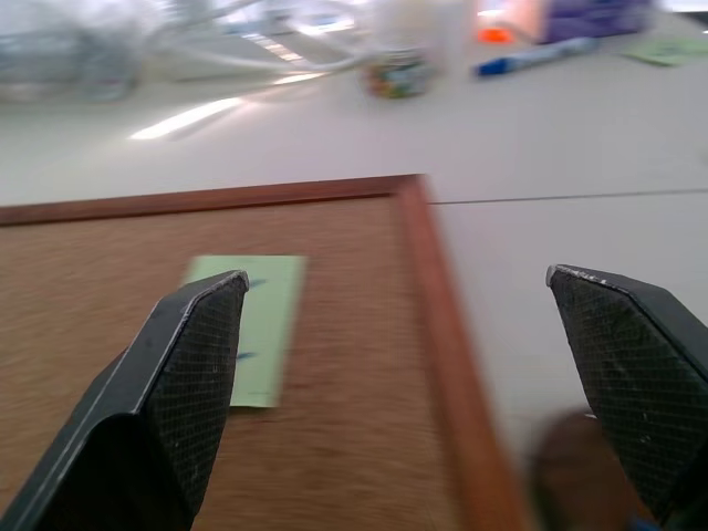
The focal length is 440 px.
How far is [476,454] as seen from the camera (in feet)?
0.439

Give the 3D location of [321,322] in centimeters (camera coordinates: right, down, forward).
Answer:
(-1.1, 2.4, 17.7)

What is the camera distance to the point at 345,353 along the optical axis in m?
0.165

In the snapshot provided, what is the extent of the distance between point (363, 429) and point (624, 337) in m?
0.091

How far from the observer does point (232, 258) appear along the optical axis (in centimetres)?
20.7

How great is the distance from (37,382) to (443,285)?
0.164m

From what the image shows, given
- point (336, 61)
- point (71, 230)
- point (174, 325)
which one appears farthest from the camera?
point (336, 61)

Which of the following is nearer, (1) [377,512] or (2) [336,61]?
(1) [377,512]

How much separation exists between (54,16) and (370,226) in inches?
15.43

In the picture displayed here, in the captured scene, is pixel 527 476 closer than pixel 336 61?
Yes

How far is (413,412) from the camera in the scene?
0.146 meters

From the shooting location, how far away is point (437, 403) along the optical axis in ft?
0.485

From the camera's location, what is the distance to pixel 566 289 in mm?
96

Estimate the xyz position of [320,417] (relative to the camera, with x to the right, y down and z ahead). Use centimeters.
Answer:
(-1.0, 5.2, 14.6)

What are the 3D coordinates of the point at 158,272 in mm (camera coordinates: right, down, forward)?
(-89, 5, 203)

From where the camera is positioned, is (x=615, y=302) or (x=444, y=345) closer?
(x=615, y=302)

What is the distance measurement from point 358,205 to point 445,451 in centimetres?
13.8

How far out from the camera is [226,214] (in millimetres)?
236

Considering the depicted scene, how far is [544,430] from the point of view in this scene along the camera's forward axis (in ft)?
0.481

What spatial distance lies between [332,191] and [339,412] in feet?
0.433

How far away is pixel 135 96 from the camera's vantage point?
0.400 m

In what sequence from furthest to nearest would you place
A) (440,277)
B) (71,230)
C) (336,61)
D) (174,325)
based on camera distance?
(336,61)
(71,230)
(440,277)
(174,325)

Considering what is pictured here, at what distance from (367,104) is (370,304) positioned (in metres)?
0.231
